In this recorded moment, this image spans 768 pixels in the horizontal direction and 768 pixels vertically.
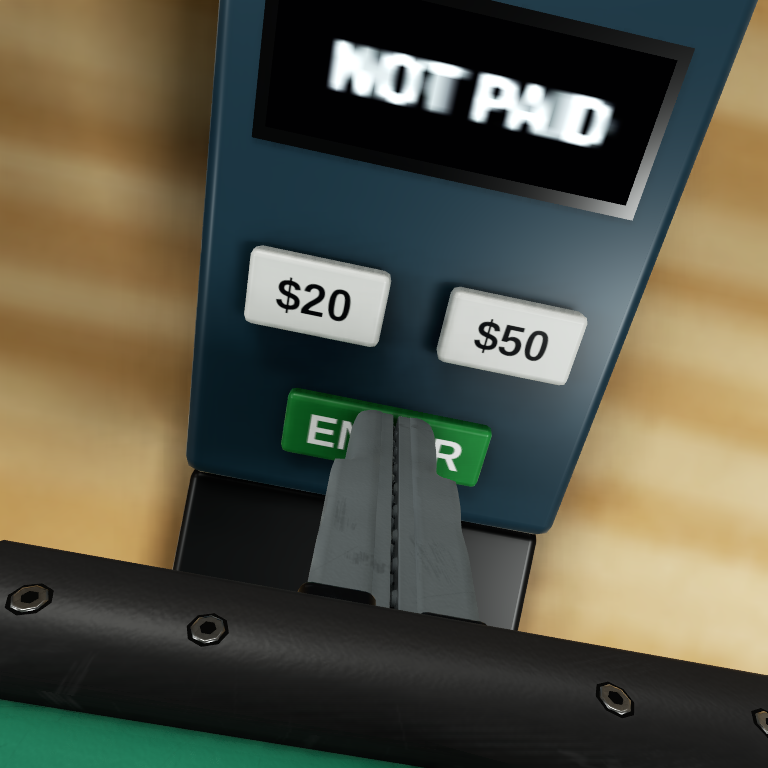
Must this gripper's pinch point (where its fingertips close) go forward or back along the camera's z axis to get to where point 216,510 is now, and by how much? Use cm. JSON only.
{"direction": "forward", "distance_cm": 2.1}

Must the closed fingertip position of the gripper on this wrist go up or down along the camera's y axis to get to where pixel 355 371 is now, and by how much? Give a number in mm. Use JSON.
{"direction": "up", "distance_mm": 21}

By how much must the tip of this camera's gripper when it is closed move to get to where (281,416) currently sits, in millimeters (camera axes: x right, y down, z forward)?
(-32, -8, 2)

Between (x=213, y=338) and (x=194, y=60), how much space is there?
0.112 meters

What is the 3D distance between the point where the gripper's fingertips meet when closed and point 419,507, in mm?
46

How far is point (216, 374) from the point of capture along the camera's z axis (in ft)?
0.529

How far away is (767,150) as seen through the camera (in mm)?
210

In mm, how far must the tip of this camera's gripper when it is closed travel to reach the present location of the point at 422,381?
21

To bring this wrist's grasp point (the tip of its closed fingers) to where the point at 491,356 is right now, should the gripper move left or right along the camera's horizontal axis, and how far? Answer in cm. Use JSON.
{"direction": "right", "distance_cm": 2.7}

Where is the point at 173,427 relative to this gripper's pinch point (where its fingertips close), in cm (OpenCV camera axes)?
(-7.8, -0.2, 4.0)

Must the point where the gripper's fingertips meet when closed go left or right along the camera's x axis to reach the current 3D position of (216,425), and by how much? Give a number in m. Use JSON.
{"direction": "left", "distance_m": 0.051}

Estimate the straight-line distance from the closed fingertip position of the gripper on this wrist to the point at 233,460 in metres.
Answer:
0.049

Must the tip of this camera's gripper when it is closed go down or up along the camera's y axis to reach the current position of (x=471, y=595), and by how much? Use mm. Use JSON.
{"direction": "down", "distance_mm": 20}

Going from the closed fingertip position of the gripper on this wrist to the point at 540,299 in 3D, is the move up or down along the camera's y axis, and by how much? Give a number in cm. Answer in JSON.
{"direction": "up", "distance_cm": 4.0}

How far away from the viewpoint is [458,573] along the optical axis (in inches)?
4.07

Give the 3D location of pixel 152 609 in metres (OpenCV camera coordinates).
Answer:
(-0.028, 0.027, 0.068)

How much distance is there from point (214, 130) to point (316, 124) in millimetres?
25

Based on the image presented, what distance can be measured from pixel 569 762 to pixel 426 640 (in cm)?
2.0

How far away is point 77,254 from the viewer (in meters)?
0.200

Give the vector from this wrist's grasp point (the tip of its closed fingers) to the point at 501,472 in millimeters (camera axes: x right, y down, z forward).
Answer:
(34, 9, 7)
